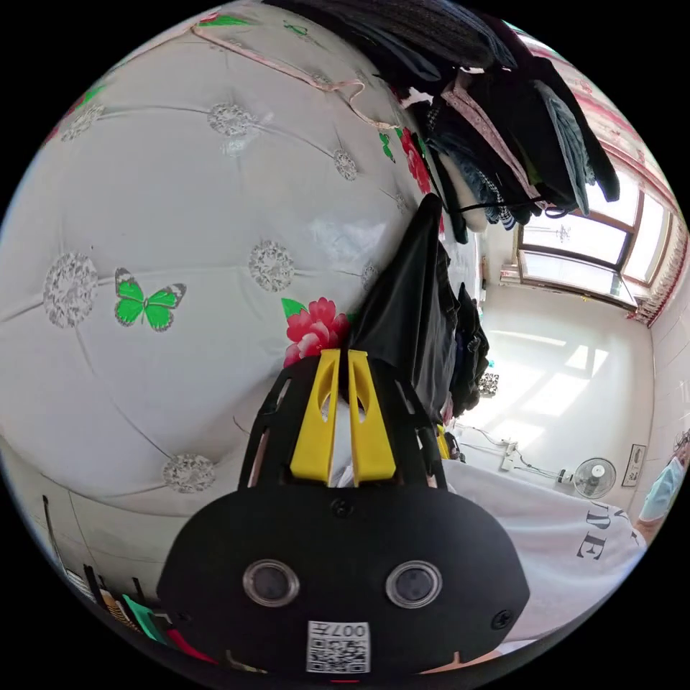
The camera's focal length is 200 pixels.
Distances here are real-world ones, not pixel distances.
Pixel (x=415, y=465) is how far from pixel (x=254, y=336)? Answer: Around 13cm.
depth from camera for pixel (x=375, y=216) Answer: It's about 23cm away.
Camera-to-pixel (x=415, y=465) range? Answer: It's 6cm away.
